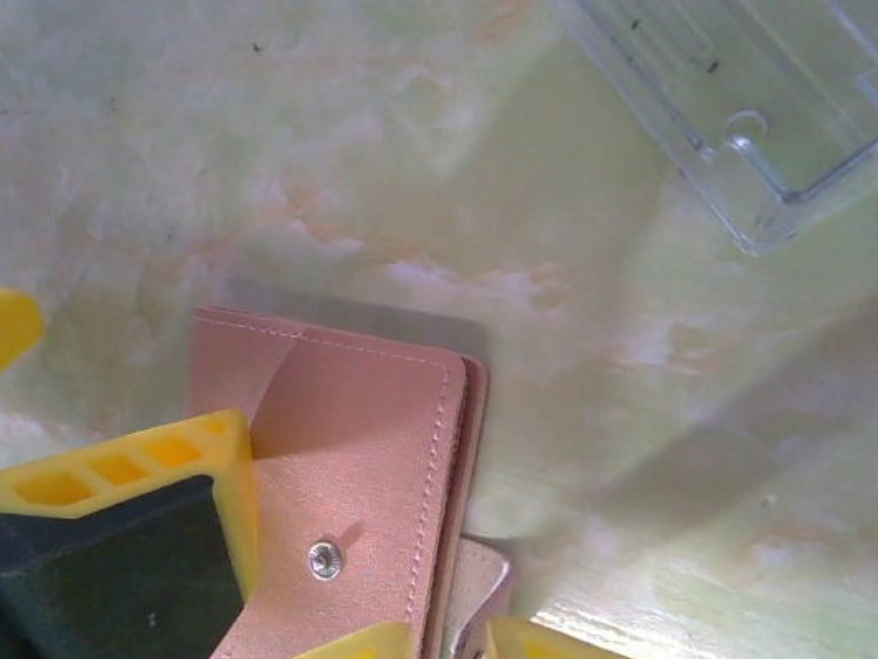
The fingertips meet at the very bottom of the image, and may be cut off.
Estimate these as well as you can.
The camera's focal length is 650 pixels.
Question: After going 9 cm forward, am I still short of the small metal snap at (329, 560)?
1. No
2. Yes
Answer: 1

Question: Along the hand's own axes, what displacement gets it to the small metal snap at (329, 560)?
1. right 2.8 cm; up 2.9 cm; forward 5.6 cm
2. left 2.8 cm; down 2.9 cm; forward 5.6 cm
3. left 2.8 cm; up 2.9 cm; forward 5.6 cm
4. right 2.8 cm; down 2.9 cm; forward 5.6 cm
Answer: 2

